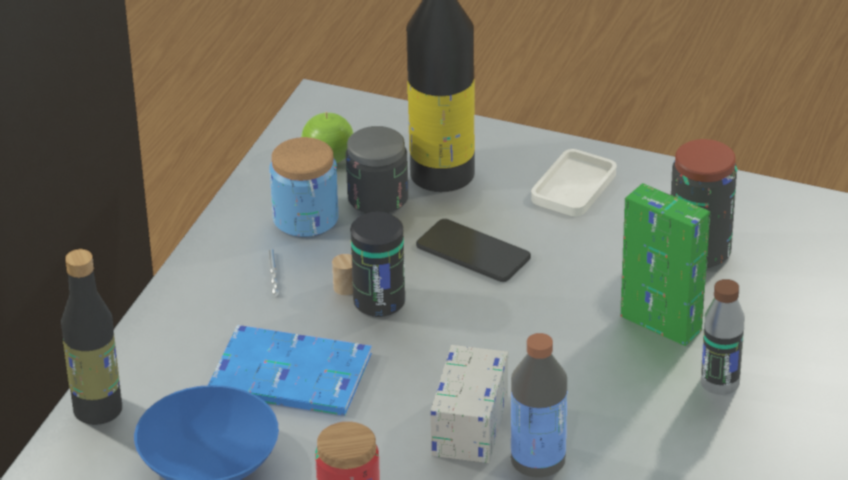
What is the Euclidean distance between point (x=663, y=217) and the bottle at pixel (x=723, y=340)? 0.16 m
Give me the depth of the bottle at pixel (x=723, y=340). 3.06 m
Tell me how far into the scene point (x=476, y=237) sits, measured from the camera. 3.35 m
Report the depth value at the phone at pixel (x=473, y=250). 3.33 m
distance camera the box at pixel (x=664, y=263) 3.13 m
